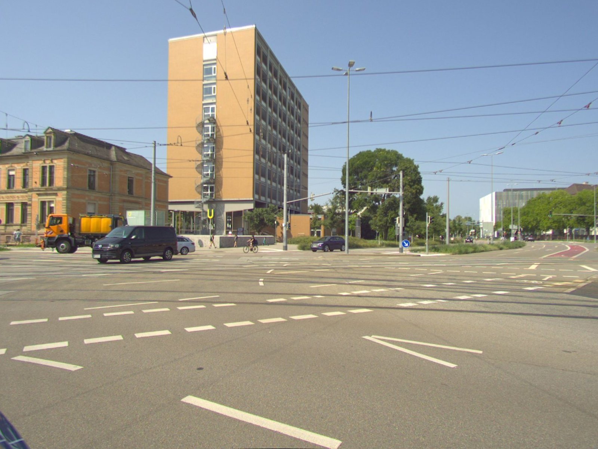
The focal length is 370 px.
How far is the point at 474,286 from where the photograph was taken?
12.0 m

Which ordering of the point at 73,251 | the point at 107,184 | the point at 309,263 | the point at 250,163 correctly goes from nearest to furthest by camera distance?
the point at 309,263 < the point at 73,251 < the point at 107,184 < the point at 250,163

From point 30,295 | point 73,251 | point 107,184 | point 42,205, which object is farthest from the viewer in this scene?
point 107,184

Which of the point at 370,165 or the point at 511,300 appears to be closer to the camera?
the point at 511,300

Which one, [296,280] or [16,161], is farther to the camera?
[16,161]

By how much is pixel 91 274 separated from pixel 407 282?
38.3 ft

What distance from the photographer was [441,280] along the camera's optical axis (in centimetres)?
1339

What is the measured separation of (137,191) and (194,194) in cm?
1655

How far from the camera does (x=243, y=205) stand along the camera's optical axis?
66.8m

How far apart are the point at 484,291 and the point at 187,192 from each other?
212ft

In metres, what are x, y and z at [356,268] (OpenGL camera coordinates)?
(2.75, -2.06, -18.01)

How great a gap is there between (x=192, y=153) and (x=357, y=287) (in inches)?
2510

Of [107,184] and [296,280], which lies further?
[107,184]

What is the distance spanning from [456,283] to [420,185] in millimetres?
67035

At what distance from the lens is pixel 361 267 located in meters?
18.5

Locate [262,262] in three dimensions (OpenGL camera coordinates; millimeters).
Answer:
(-2087, -2141, -21430)

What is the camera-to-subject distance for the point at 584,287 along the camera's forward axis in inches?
478

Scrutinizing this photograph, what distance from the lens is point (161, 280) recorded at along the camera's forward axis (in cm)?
1256

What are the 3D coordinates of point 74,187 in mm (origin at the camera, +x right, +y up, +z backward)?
(-26738, 4289, -43234)

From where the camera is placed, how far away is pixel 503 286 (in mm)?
12084

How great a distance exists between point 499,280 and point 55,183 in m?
46.4

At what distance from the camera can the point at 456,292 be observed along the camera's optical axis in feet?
34.7

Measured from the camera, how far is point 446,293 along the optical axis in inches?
403
